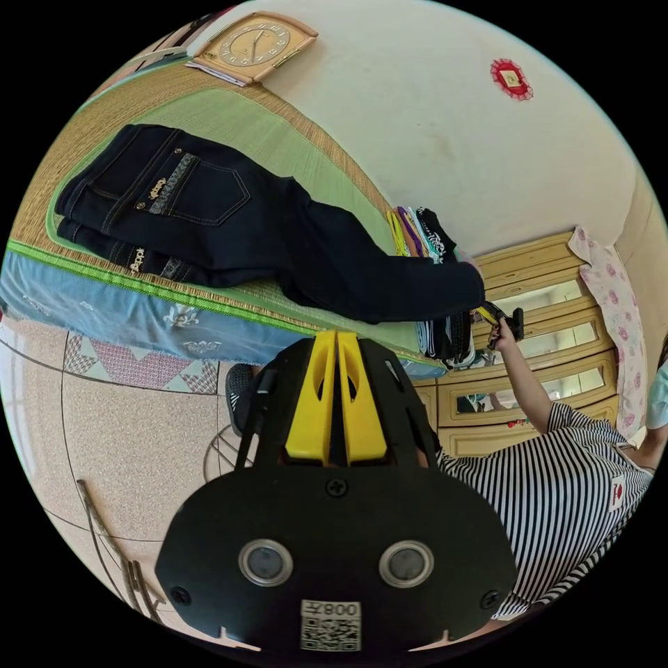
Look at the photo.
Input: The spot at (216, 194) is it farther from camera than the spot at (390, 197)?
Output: no
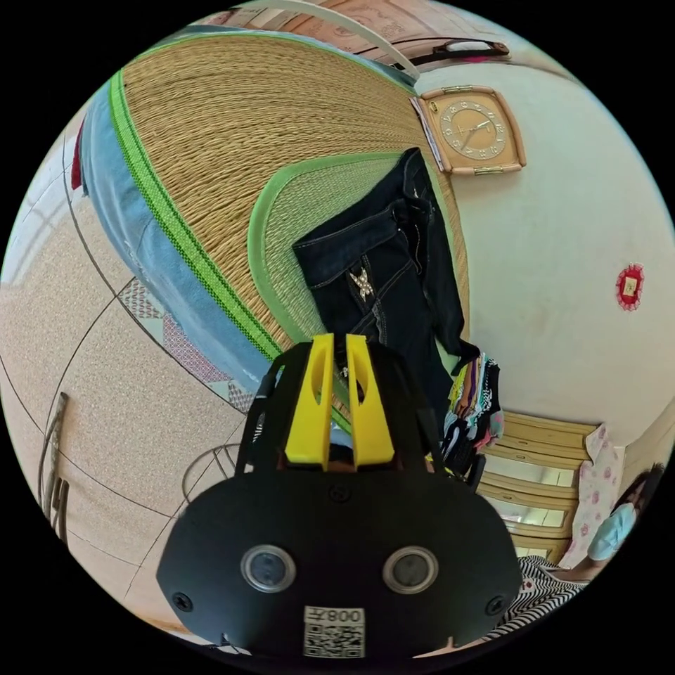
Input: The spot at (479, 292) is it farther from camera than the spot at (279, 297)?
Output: yes
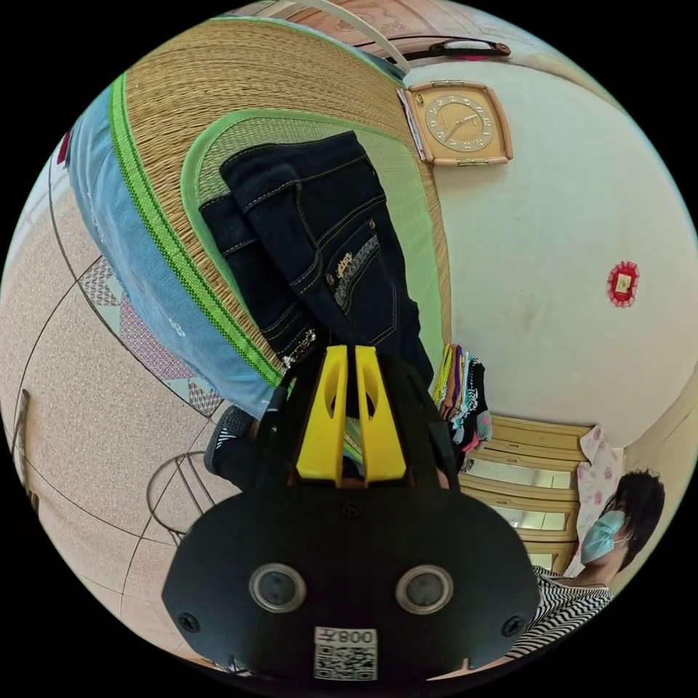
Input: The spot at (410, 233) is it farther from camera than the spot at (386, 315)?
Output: yes
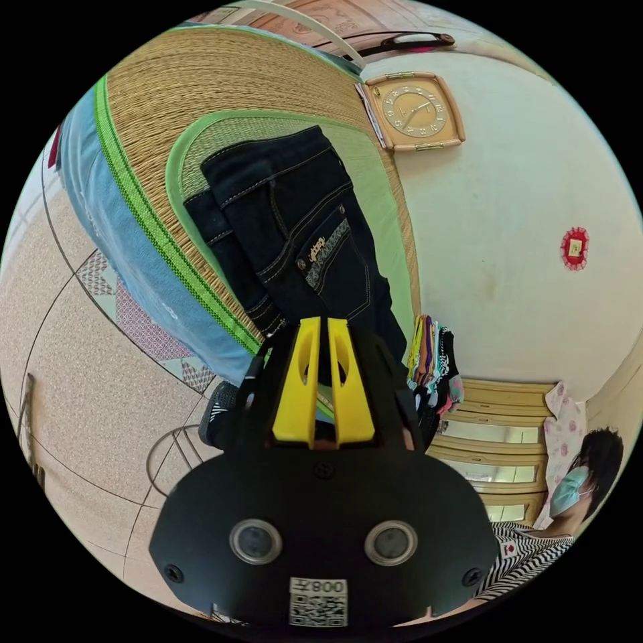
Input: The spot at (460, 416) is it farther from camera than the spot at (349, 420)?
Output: yes
